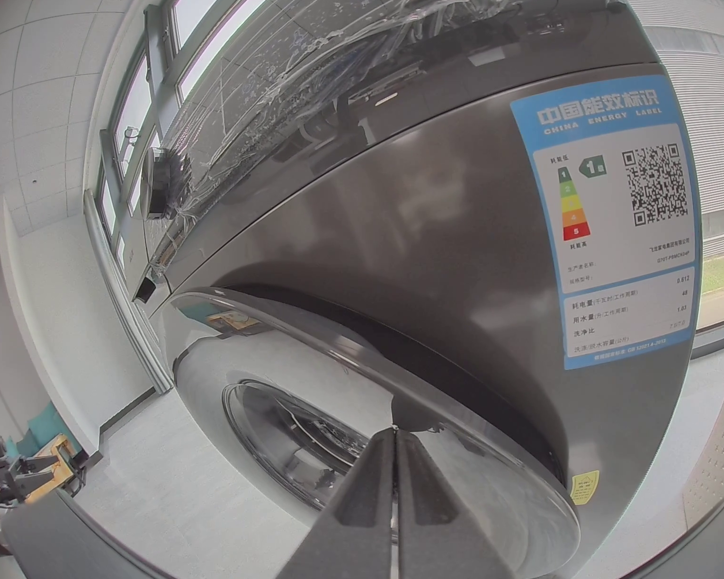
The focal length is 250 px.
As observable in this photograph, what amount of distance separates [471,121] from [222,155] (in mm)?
121

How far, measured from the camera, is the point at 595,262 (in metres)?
0.065

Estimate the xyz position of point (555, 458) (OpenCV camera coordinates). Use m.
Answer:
(0.113, 0.102, 0.100)

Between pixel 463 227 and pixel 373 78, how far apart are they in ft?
0.213

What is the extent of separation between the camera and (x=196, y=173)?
130 millimetres

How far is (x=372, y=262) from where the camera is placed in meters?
0.108

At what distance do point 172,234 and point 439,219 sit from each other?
200 mm

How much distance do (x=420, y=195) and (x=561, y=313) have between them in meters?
0.072

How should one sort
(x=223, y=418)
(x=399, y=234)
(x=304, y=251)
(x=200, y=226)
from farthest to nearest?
1. (x=223, y=418)
2. (x=200, y=226)
3. (x=304, y=251)
4. (x=399, y=234)

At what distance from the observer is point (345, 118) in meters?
0.085

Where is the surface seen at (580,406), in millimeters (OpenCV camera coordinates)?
(106, 57, 84)

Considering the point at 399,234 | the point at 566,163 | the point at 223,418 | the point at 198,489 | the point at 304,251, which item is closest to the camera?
the point at 566,163

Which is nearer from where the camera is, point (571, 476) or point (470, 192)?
point (470, 192)

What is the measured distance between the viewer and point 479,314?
0.094 m

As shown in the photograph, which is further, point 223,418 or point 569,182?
point 223,418

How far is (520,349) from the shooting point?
0.297 ft

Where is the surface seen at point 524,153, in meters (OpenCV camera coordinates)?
(0.052, -0.046, 0.065)

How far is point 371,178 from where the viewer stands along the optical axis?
9.3 cm

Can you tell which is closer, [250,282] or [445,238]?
[445,238]

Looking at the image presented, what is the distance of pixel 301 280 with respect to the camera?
0.132 meters

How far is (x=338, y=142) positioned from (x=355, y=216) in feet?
0.102

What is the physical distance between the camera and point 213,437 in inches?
11.98
